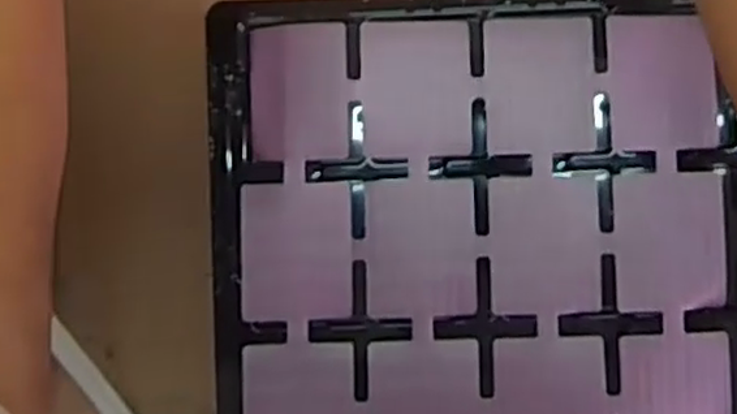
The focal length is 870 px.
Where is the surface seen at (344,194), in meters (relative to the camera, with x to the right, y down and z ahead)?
(-0.014, -0.010, 0.580)

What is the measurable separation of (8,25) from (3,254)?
9.9cm

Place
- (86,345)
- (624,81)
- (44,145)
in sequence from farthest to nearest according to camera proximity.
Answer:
(86,345) → (624,81) → (44,145)

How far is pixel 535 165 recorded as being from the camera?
0.568 metres

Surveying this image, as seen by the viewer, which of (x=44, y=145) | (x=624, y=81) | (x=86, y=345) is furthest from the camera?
(x=86, y=345)

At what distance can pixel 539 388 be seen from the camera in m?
0.574

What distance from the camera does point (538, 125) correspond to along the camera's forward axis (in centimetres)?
56.5

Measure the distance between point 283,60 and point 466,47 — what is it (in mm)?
122

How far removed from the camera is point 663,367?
56.2 centimetres

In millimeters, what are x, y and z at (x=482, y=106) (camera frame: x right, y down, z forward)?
(76, -67, 567)

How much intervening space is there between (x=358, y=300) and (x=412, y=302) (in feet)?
0.115

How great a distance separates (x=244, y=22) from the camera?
0.584 metres

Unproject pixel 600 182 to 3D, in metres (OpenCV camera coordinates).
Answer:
(0.154, -0.016, 0.563)

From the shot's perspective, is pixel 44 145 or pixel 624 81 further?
pixel 624 81

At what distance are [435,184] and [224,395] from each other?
195 mm

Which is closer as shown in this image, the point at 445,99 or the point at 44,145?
the point at 44,145

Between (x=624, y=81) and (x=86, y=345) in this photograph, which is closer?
(x=624, y=81)

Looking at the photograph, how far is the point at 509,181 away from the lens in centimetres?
57.0

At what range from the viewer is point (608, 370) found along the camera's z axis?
1.859 feet

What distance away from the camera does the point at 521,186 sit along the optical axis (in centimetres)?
57.0

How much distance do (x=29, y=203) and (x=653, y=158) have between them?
0.370 meters

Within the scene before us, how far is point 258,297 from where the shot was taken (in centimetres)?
58.9

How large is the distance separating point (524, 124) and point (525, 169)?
1.19 inches
